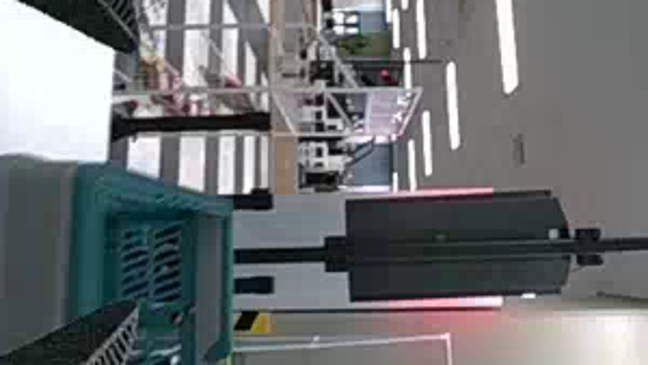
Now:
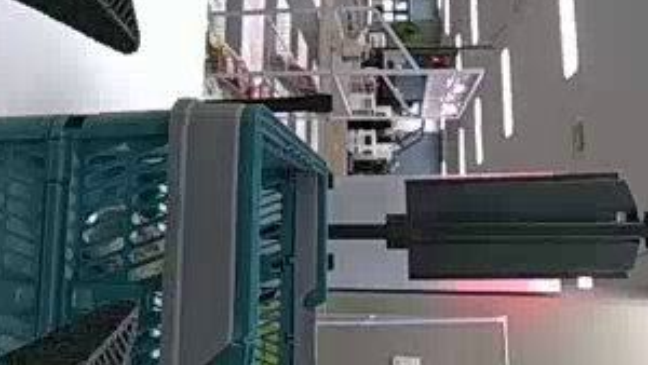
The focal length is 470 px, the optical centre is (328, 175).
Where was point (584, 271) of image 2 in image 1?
[517, 288]
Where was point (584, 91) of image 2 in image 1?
[523, 106]
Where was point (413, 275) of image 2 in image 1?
[354, 297]
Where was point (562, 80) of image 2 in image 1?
[503, 96]
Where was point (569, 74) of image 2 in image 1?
[509, 90]
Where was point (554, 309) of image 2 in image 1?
[495, 324]
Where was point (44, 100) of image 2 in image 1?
out of view
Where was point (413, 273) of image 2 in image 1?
[354, 295]
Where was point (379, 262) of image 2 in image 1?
[319, 285]
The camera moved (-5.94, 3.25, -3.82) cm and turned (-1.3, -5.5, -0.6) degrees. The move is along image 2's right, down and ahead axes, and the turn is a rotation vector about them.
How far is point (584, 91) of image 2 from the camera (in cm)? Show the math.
Match in image 1: (523, 106)
Lens distortion: small
Without the rotation = (523, 106) rotated by (1.3, 5.5, 0.6) degrees = (580, 94)
Parallax in x = 580 - 584 = -4 px, too small to triangulate
Estimated depth ~ 390.6 cm
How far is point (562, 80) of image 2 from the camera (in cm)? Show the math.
Match in image 1: (503, 96)
Lens distortion: small
Without the rotation = (503, 96) rotated by (1.3, 5.5, 0.6) degrees = (558, 84)
Parallax in x = 558 - 562 = -4 px, too small to triangulate
Estimated depth ~ 437.7 cm
